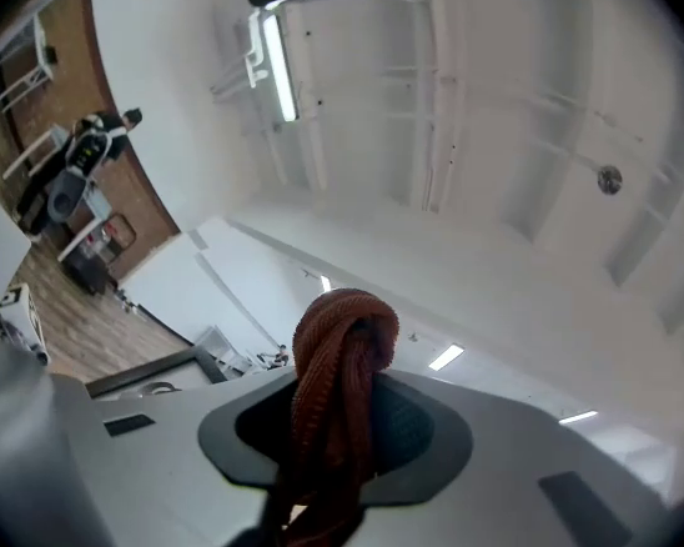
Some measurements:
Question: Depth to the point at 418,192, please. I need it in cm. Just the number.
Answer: 211

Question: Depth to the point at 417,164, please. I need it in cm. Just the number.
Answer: 190

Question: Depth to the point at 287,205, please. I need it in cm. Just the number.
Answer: 279

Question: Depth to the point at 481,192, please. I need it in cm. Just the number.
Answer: 172

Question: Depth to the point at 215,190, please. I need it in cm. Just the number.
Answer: 284

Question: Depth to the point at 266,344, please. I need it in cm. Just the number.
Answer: 546

